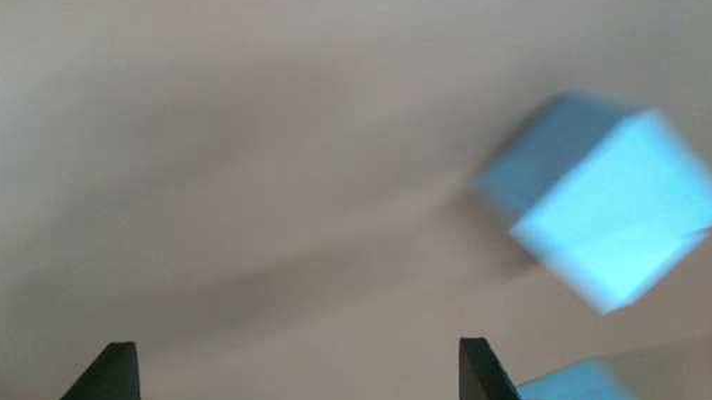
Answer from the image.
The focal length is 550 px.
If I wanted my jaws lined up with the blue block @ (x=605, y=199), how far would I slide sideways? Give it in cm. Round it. Around 12 cm to the right.
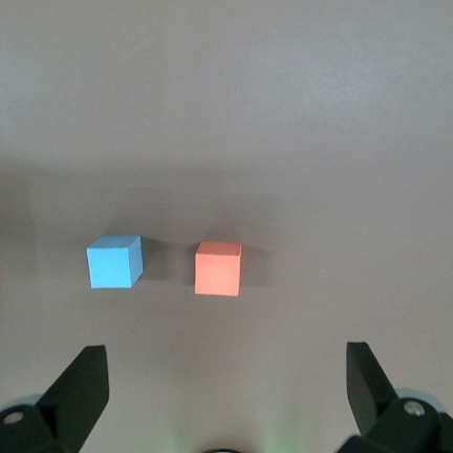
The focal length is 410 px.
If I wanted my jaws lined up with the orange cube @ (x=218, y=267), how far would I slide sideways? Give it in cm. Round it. Around 4 cm to the left.
